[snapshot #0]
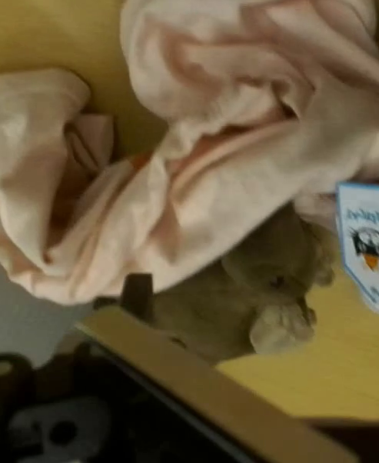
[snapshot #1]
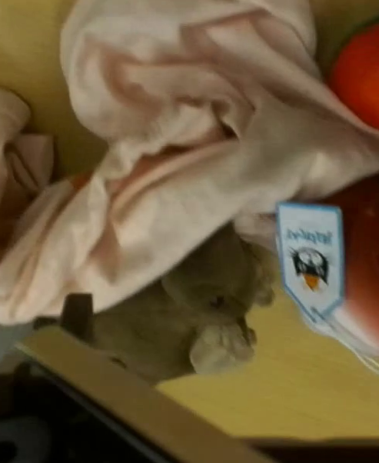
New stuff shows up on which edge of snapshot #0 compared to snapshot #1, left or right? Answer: Left
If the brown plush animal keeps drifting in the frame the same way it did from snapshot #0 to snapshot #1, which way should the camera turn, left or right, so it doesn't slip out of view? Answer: Left
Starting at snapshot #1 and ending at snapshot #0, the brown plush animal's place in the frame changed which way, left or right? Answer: Right
